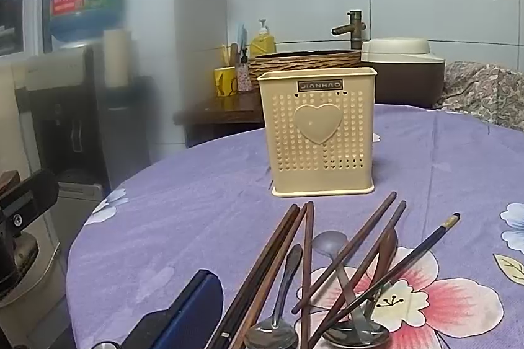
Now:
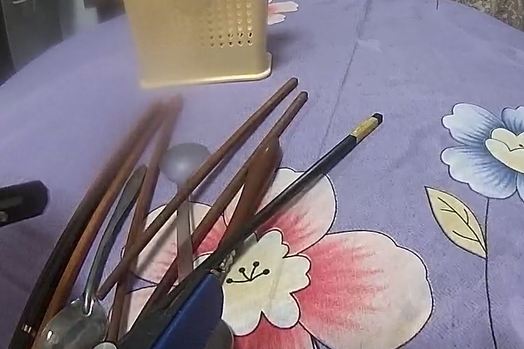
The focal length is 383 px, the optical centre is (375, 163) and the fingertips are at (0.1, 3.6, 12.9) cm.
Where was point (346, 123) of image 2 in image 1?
[436, 220]
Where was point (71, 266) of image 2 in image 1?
[256, 302]
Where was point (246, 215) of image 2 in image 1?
[382, 272]
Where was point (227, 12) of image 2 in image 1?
[345, 143]
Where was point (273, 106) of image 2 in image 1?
[384, 210]
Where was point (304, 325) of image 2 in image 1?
[429, 324]
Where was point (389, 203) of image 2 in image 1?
[471, 263]
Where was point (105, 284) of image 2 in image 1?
[292, 311]
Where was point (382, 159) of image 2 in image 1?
[464, 240]
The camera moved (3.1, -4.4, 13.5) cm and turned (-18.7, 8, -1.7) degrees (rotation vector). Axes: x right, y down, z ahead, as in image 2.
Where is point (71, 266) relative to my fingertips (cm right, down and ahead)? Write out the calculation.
Match in image 1: (256, 302)
Lens distortion: too large to triangulate
Depth by eye ~ 15.8 cm
Right of the camera ~ -17.0 cm
Down from the camera ~ 5.8 cm
From the fingertips = (right, down, depth) - fingertips = (-17.0, 5.8, 15.8) - (0.1, 3.6, 12.9) = (-17.1, 2.2, 2.9) cm
Would closing now pinch that exact spot? no
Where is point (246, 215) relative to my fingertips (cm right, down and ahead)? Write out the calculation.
Match in image 1: (382, 272)
Lens distortion: too large to triangulate
Depth by eye ~ 20.3 cm
Right of the camera ~ -7.1 cm
Down from the camera ~ 2.9 cm
From the fingertips = (right, down, depth) - fingertips = (-7.1, 2.9, 20.3) - (0.1, 3.6, 12.9) = (-7.2, -0.7, 7.4) cm
Would closing now pinch that exact spot? no
